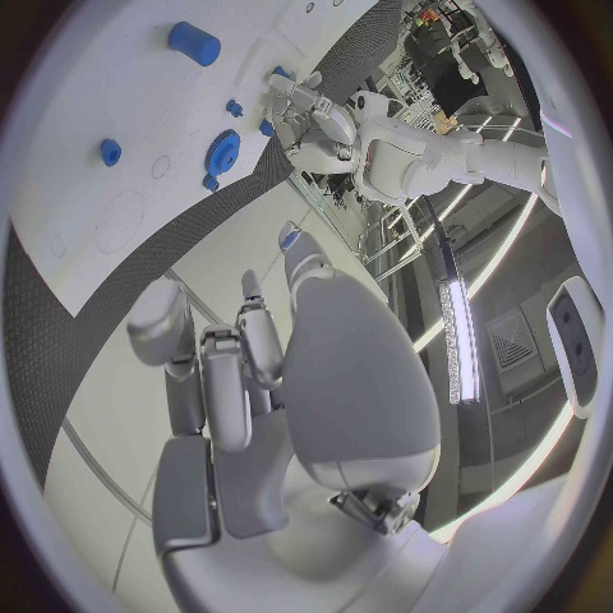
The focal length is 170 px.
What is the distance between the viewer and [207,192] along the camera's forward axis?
0.848ft

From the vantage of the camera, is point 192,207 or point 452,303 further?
point 452,303

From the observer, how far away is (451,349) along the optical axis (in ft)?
1.614

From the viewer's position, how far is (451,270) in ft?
1.770

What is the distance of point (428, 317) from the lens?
231.3cm

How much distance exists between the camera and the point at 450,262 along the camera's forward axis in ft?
1.799

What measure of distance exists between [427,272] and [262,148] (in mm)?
3138

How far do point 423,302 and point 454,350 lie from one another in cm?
243.9

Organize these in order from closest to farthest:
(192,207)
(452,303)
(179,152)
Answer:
1. (179,152)
2. (192,207)
3. (452,303)

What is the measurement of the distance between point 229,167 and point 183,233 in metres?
0.148

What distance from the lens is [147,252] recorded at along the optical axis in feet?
0.661

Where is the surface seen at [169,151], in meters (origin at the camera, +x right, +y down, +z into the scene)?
(-0.139, -0.132, 0.121)

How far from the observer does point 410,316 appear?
98.76 inches

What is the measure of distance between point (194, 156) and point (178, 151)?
1.36 inches

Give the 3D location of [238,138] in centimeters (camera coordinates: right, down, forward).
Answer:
(-9.3, -20.1, 19.9)

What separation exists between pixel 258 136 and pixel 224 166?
112 millimetres

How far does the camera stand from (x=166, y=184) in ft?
0.500

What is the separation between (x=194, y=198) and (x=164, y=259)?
4.78 inches

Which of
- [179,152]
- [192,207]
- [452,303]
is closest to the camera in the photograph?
[179,152]

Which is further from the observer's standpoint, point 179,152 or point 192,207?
point 192,207

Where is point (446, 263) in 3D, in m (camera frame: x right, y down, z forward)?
(0.590, -0.143, 0.548)

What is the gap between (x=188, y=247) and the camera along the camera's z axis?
35.0 cm

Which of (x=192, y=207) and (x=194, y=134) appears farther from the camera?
(x=192, y=207)
